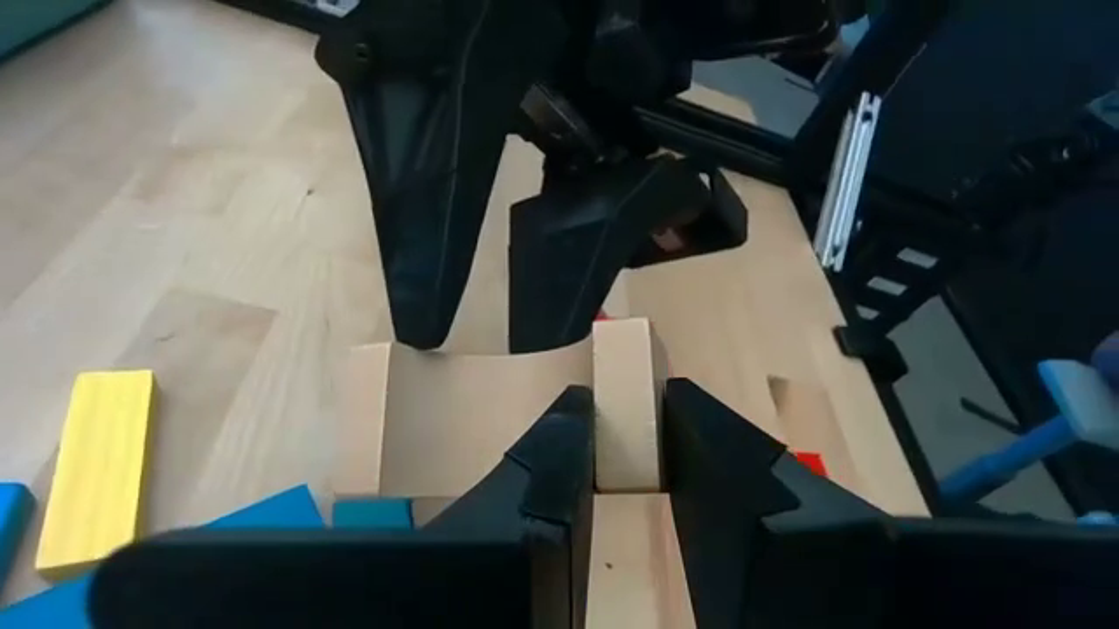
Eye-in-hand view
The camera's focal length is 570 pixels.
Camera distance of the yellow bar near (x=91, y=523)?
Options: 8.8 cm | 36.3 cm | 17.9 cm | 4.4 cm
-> 17.9 cm
